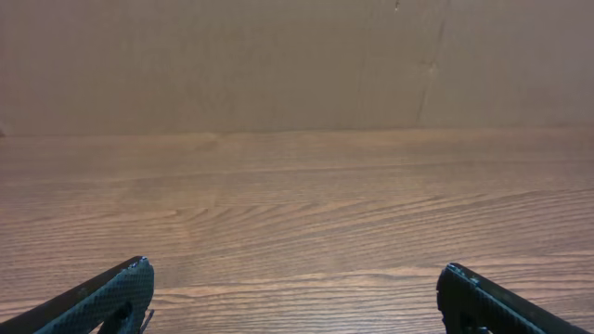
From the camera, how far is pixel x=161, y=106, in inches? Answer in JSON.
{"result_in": 22.1}

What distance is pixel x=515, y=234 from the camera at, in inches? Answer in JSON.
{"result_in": 14.5}

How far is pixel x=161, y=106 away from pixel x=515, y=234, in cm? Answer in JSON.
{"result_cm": 59.1}

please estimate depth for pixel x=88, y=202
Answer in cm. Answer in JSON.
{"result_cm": 39.1}

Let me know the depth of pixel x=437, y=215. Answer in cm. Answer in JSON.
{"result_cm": 39.5}

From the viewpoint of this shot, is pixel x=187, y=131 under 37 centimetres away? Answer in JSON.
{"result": false}

